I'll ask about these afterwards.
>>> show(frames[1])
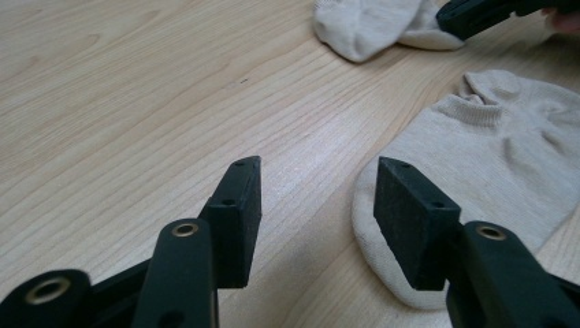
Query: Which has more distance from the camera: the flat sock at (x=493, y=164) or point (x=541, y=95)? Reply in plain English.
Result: Of point (x=541, y=95) and the flat sock at (x=493, y=164), the one sitting further away is point (x=541, y=95).
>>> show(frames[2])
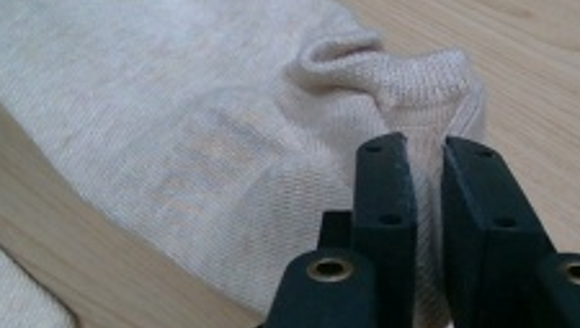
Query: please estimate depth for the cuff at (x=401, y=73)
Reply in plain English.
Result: The depth of the cuff at (x=401, y=73) is 0.112 m.
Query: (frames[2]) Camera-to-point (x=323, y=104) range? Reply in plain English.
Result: The camera sees point (x=323, y=104) at a depth of 0.115 m.
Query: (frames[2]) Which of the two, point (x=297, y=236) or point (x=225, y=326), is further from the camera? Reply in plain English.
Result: Of point (x=297, y=236) and point (x=225, y=326), the camera is farther from point (x=225, y=326).
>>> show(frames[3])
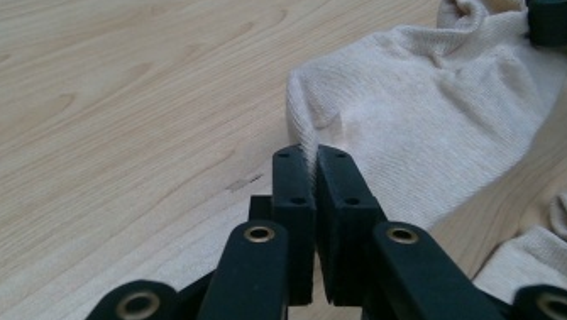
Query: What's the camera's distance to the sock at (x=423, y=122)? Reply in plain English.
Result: Along the camera's viewing axis, the sock at (x=423, y=122) is 0.133 m out.
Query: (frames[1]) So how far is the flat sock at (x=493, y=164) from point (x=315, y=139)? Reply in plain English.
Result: Straight-line distance, the flat sock at (x=493, y=164) to point (x=315, y=139): 0.094 m.
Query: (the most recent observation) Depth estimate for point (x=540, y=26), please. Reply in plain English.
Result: Point (x=540, y=26) appears at a camera distance of 0.158 m.
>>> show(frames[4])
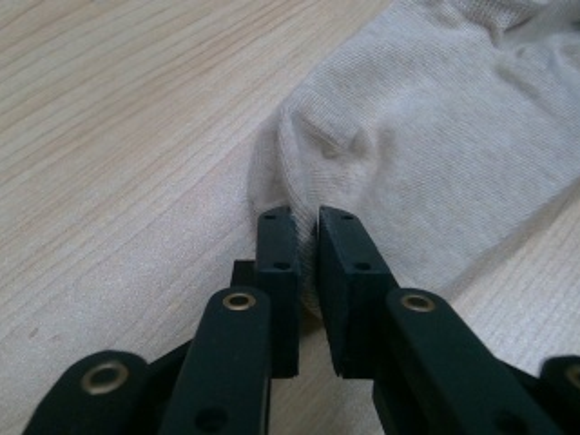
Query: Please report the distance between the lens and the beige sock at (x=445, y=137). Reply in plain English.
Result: The beige sock at (x=445, y=137) sits 0.130 m from the camera.
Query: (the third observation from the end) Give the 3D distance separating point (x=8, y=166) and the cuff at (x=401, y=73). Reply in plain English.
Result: The segment joining point (x=8, y=166) and the cuff at (x=401, y=73) has a length of 0.137 m.
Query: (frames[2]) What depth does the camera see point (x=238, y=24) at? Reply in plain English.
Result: From the lens, point (x=238, y=24) is about 0.148 m away.
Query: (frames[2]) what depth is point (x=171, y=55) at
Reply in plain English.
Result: Looking through the camera, point (x=171, y=55) is about 0.141 m away.
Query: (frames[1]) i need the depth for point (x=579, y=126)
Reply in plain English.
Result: The camera depth at point (x=579, y=126) is 0.169 m.
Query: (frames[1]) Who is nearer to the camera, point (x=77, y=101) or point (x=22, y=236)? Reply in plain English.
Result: Between point (x=77, y=101) and point (x=22, y=236), the one more in the foreground is point (x=22, y=236).
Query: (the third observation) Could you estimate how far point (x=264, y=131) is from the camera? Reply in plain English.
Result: Relative to the camera, point (x=264, y=131) sits at a depth of 0.201 m.
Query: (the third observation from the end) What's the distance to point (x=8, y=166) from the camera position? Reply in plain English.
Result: From the lens, point (x=8, y=166) is about 0.192 m away.
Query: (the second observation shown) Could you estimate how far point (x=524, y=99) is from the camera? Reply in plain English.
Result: In camera coordinates, point (x=524, y=99) has a depth of 0.207 m.
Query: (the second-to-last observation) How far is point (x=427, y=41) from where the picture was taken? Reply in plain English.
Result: Relative to the camera, point (x=427, y=41) sits at a depth of 0.164 m.
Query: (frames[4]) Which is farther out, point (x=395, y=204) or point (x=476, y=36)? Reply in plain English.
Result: For point (x=395, y=204) versus point (x=476, y=36), the deeper object is point (x=476, y=36).
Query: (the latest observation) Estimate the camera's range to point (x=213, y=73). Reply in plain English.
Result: The distance between the lens and point (x=213, y=73) is 0.150 m.
